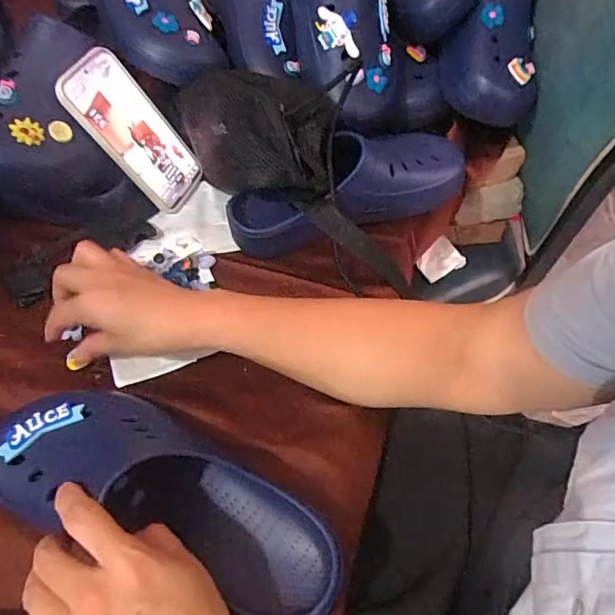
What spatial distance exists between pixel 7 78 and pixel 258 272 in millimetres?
299

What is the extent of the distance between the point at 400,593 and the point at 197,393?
233 millimetres

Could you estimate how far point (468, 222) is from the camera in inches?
27.23

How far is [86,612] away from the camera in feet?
0.849

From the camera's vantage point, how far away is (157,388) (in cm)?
44.0

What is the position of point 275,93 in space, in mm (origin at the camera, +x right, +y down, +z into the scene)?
(-31, -209, 486)

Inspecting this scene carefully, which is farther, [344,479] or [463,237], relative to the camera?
[463,237]

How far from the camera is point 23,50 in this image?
477 mm

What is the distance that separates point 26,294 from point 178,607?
0.352 meters

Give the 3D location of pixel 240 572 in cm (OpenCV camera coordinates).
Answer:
(-4.7, 18.6, 34.8)

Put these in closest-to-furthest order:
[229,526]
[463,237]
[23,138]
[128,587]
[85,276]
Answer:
[128,587] → [229,526] → [85,276] → [23,138] → [463,237]

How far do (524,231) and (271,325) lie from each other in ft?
1.541

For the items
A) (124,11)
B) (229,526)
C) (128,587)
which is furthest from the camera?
(124,11)

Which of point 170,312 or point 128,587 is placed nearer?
point 128,587

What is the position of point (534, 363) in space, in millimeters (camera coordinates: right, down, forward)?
(164, 40, 359)

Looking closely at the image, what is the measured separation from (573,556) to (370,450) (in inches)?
7.22

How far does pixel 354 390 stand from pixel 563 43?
0.466 meters

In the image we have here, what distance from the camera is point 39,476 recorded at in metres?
0.347

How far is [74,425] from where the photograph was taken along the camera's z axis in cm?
36.9

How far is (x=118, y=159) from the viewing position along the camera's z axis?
514mm

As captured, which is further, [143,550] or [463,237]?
[463,237]

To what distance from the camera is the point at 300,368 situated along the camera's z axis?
16.05 inches

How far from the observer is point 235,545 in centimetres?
35.7
